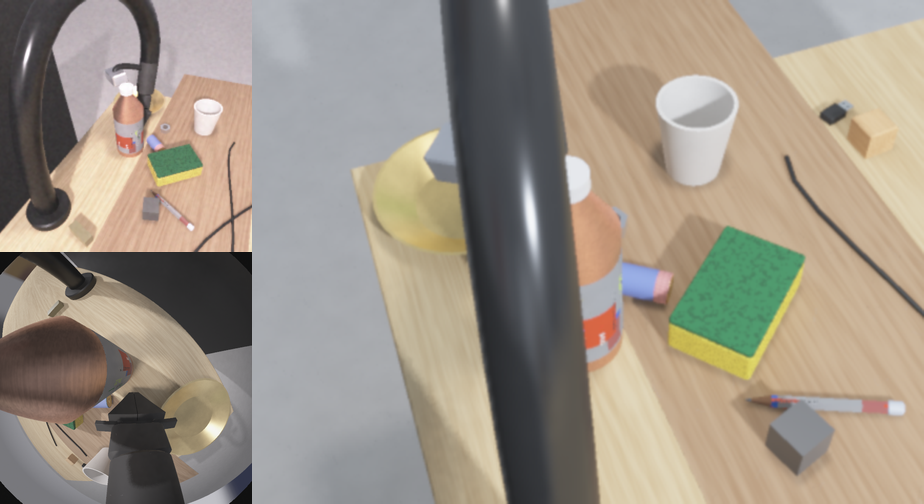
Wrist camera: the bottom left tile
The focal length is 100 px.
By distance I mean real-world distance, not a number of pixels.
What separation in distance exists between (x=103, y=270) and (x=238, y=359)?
66.14 inches

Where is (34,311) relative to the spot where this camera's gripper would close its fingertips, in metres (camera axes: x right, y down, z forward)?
(-0.385, -0.300, 0.076)

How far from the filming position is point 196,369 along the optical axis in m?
0.146

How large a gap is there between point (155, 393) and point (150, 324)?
0.120 meters

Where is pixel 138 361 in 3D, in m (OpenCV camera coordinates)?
(0.021, -0.027, 0.167)

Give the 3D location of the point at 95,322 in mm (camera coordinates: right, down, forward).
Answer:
(-62, -111, 176)

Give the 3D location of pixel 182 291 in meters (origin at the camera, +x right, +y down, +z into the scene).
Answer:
(0.276, -0.422, 0.311)

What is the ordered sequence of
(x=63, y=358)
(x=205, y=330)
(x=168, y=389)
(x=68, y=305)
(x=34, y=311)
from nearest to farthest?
(x=63, y=358) → (x=168, y=389) → (x=68, y=305) → (x=34, y=311) → (x=205, y=330)

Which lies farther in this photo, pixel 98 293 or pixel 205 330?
pixel 205 330

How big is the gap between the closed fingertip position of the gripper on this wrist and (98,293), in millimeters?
232

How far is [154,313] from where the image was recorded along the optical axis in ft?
0.496

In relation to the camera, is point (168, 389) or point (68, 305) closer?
point (168, 389)

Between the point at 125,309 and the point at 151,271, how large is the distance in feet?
1.606

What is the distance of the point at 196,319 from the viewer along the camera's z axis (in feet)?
1.312

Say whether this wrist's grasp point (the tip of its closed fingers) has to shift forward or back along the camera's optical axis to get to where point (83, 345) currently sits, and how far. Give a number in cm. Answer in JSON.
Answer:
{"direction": "back", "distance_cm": 11.2}

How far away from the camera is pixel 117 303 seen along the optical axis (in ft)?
0.533

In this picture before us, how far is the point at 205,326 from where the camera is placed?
0.375 metres

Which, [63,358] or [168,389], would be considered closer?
[63,358]

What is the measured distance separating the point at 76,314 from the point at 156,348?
19.5cm

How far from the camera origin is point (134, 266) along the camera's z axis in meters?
0.347

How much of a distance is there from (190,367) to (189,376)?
1.7 cm

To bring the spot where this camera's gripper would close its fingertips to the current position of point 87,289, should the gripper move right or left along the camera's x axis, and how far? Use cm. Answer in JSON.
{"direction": "left", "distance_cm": 10.2}

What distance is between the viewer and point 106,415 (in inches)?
7.50

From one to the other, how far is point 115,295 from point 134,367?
0.518 ft

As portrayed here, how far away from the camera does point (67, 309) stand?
188 millimetres

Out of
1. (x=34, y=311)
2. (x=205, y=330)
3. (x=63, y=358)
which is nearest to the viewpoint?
(x=63, y=358)

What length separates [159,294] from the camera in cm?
47.4
